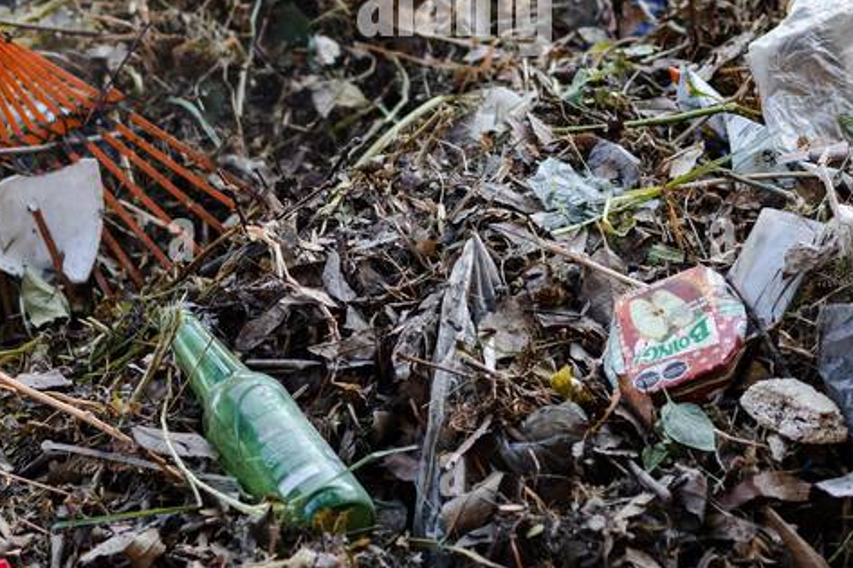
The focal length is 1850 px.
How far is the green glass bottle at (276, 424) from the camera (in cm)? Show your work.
Endpoints: (177, 310), (353, 531)
Real size ≈ 32.9 cm
Size in pixels = √((353 − 177)² + (531 − 310)²) = 283 px
Depth = focal length × real size ÷ size in pixels = 1850 × 32.9 ÷ 283 = 215.1 cm
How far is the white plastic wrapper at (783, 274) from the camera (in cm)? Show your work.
Endpoints: (828, 225), (753, 322)
Real size ≈ 14.6 cm
Size in pixels = √((828 − 753)² + (322 − 225)²) = 123 px
Depth = focal length × real size ÷ size in pixels = 1850 × 14.6 ÷ 123 = 219.6 cm
